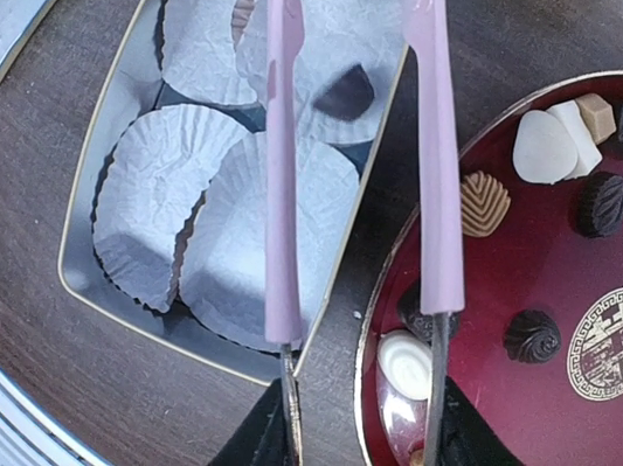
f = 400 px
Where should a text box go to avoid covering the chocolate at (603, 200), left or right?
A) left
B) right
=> A
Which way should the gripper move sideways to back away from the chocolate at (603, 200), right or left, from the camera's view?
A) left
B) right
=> A
